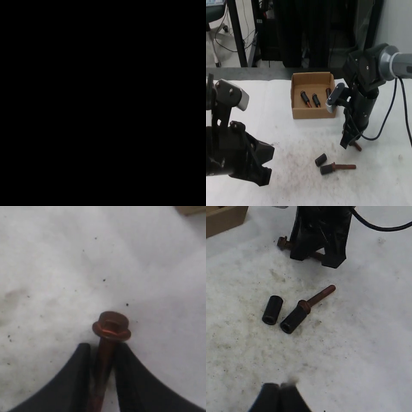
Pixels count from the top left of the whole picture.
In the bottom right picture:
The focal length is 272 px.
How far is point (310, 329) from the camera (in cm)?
34.4
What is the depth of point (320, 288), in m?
0.381
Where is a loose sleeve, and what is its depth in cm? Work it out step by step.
Pixel: (272, 310)
Edge pixels: (267, 324), (277, 296)
Size in pixels = √((277 − 267)² + (324 − 296)²) = 30 px
True size ≈ 3.7 cm
Distance from the camera = focal length × true size ÷ size in pixels = 272 × 3.7 ÷ 30 = 33.5 cm
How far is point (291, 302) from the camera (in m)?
0.356
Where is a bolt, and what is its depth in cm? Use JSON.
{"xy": [295, 319], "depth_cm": 32.8}
